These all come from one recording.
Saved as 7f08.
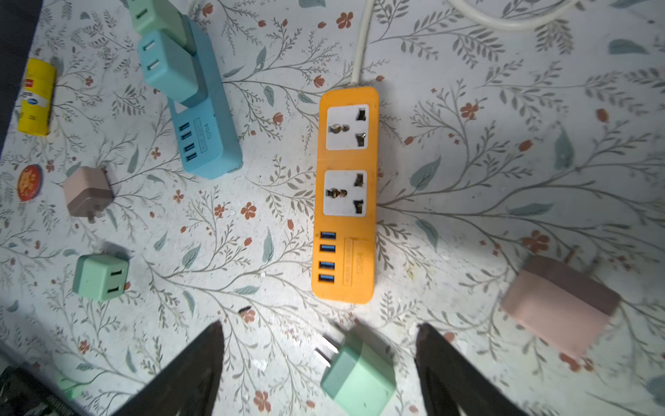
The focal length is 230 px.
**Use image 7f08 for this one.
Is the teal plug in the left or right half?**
left

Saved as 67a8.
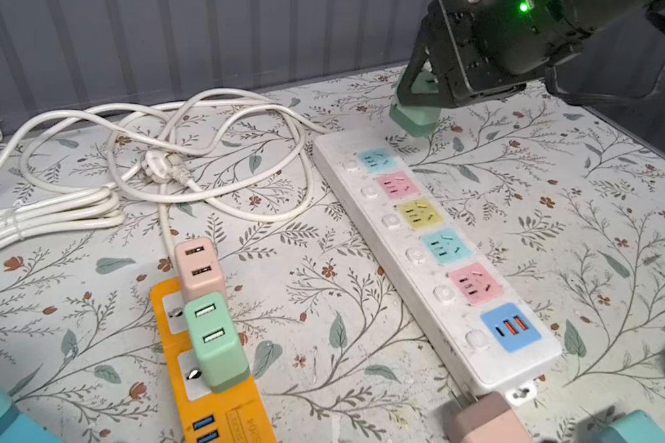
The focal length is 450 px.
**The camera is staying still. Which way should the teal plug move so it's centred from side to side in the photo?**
right

